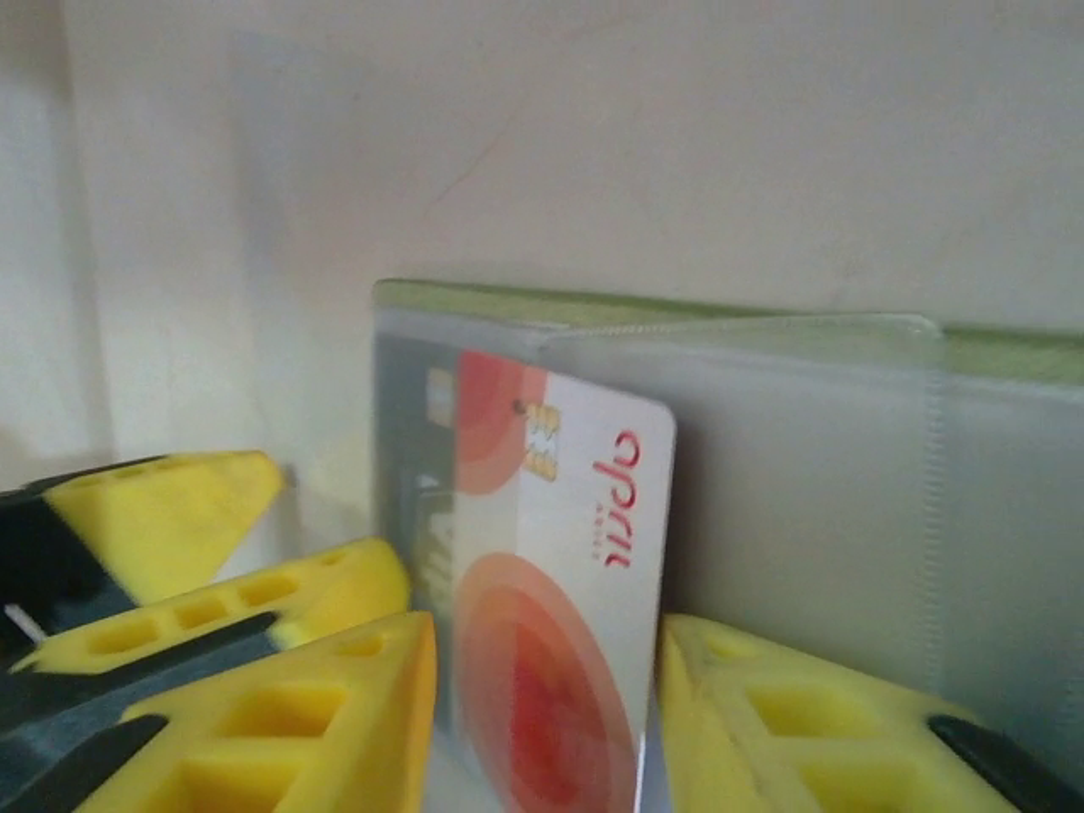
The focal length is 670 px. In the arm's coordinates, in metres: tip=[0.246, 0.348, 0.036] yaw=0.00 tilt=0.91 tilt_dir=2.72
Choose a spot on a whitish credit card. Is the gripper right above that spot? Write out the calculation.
Whitish credit card: at (568, 576)
Spot straight below the gripper: (601, 622)
Gap right in the picture: about -0.008 m
Gap up in the picture: about 0.005 m
Picture right, in the arm's axes = (cos(yaw), sin(yaw)) = (cos(0.00), sin(0.00)) = (1.000, 0.000)
Picture up, in the arm's axes = (-sin(yaw), cos(yaw)) = (0.000, 1.000)
Move = gap right * picture right + gap up * picture up = -0.008 * (1.000, 0.000) + 0.005 * (0.000, 1.000) = (-0.008, 0.005) m
New position = tip + move = (0.246, 0.348) + (-0.008, 0.005) = (0.238, 0.353) m
Length of the move = sqrt((-0.008)^2 + 0.005^2) = 0.009 m
Lined up (within 0.02 m)? 0.009 < 0.02, so yes
